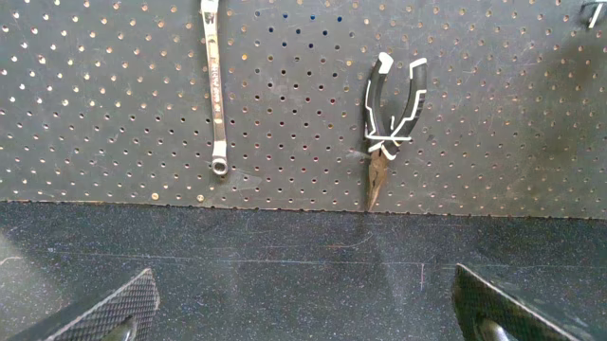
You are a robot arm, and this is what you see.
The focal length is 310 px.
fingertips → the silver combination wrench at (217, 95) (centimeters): 24.6
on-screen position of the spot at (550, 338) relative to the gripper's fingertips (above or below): below
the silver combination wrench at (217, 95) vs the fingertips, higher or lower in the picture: higher
